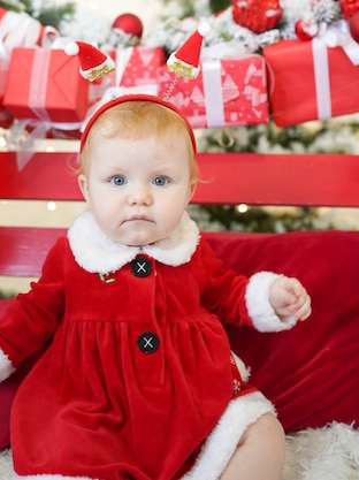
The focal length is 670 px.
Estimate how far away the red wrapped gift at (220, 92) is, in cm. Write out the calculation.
Edges: (158, 94), (267, 82)
Real size ≈ 23.9 cm
Apparent size = √((267 - 158)² + (94 - 82)²) = 110 px
Distance = focal length × real size / apparent size = 670 × 23.9 / 110 = 145.6 cm
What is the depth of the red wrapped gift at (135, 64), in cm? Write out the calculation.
Edges: (112, 57), (165, 57)
Real size ≈ 11.8 cm
Apparent size = 165 - 112 = 53 px
Distance = focal length × real size / apparent size = 670 × 11.8 / 53 = 149.2 cm
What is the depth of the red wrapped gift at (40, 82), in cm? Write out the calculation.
Edges: (5, 87), (89, 87)
Real size ≈ 18.4 cm
Apparent size = 89 - 5 = 84 px
Distance = focal length × real size / apparent size = 670 × 18.4 / 84 = 146.8 cm
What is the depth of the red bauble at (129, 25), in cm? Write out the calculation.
Edges: (114, 20), (143, 31)
Real size ≈ 7.2 cm
Apparent size = √((143 - 114)² + (31 - 20)²) = 31 px
Distance = focal length × real size / apparent size = 670 × 7.2 / 31 = 155.6 cm
